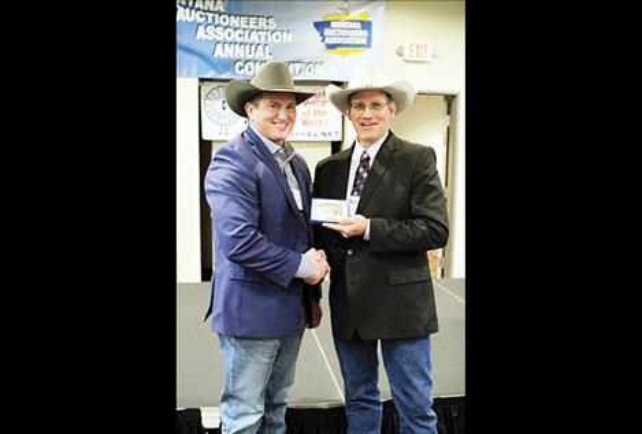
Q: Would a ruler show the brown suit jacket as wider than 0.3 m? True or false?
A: true
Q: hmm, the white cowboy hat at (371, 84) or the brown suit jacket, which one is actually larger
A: the brown suit jacket
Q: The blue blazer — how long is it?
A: roughly 0.76 m
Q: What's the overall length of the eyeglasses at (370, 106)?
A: roughly 0.13 m
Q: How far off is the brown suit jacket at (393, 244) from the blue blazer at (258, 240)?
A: roughly 0.50 m
